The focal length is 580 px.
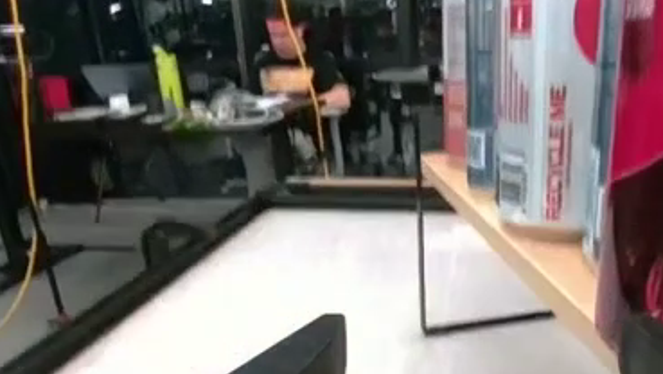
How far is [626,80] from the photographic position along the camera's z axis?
0.437ft

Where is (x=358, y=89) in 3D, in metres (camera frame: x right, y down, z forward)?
(0.171, -0.565, 3.462)

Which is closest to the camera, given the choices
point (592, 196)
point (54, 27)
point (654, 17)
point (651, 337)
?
point (651, 337)

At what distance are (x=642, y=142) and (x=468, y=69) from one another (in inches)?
7.14

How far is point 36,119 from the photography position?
2.490m

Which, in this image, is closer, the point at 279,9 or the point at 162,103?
the point at 162,103

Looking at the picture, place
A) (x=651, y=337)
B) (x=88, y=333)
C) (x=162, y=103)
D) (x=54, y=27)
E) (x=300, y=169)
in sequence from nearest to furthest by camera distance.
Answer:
(x=651, y=337), (x=88, y=333), (x=162, y=103), (x=300, y=169), (x=54, y=27)

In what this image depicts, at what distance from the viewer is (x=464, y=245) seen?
64.1cm

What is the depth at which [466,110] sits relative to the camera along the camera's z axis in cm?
31.4

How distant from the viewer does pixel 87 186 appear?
3983mm

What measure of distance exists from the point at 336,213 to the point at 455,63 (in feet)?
1.542

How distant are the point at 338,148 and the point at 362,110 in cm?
27.9

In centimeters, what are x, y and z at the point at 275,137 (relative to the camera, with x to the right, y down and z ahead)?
(-22.1, -20.3, 254.0)

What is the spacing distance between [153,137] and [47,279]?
106.4cm

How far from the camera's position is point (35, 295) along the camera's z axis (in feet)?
9.076

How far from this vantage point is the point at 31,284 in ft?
9.469

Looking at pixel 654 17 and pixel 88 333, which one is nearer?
pixel 654 17

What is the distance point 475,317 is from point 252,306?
20.5cm

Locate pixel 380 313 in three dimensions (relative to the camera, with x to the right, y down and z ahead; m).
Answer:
(0.043, 0.112, 0.507)

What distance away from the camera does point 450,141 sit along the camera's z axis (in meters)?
0.369

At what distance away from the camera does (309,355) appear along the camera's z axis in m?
0.086

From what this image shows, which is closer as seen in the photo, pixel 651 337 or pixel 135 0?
pixel 651 337

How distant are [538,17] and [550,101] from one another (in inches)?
1.25
